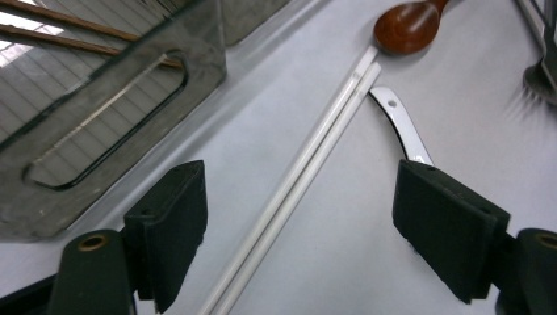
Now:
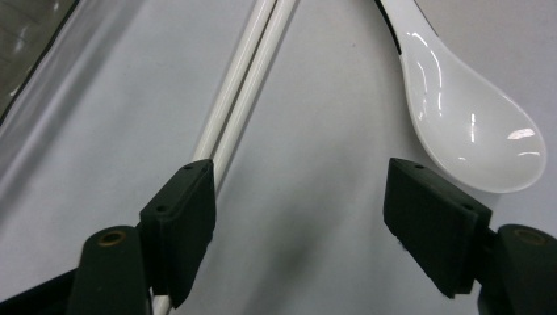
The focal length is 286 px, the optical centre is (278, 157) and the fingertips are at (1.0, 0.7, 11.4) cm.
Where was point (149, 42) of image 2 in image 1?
[246, 129]
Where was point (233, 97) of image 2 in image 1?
[297, 176]
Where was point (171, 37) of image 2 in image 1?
[261, 128]
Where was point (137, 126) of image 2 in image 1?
[226, 183]
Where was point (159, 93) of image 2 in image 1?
[246, 164]
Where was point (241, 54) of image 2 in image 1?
[309, 146]
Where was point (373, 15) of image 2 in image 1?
[393, 142]
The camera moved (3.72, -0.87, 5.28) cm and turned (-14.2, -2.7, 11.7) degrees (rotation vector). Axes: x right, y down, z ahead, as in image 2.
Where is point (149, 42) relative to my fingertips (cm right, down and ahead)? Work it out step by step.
Match in image 1: (246, 129)
Lens distortion: small
Without the rotation = (246, 129) rotated by (14.2, 2.7, -11.7) degrees = (245, 61)
Parallax in x = 245 - 149 = 96 px
Pixels from centre = 245 - 278 = -33 px
Depth = (focal length * move right - pixels from centre * move ahead) / parallax = (286 * 3.72 - (-33) * 5.28) / 96 = (1063.92 - (-174.24)) / 96 = 1238.16 / 96 = 12.9 cm
Right of the camera = (x - centre x) * depth / focal length = (149 - 278) * 12.9 / 286 = -5.8 cm
Down from the camera = (y - centre y) * depth / focal length = (42 - 157) * 12.9 / 286 = -5.2 cm
Offset = (right, down, depth) - fingertips = (-5.8, -5.2, 12.9) - (1.0, 0.7, 11.4) = (-6.8, -5.9, 1.5) cm
Between the fingers? no
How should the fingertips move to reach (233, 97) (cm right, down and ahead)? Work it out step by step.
Match in image 1: (297, 176)
Lens distortion: small
Without the rotation = (297, 176) rotated by (14.2, 2.7, -11.7) degrees = (307, 99)
Parallax in x = 307 - 233 = 74 px
Pixels from centre = 307 - 278 = 29 px
Depth = (focal length * move right - pixels from centre * move ahead) / parallax = (286 * 3.72 - 29 * 5.28) / 74 = (1063.92 - 153.12) / 74 = 910.8 / 74 = 12.3 cm
Right of the camera = (x - centre x) * depth / focal length = (233 - 278) * 12.3 / 286 = -1.9 cm
Down from the camera = (y - centre y) * depth / focal length = (97 - 157) * 12.3 / 286 = -2.6 cm
Offset = (right, down, depth) - fingertips = (-1.9, -2.6, 12.3) - (1.0, 0.7, 11.4) = (-2.9, -3.3, 0.9) cm
Between the fingers? no
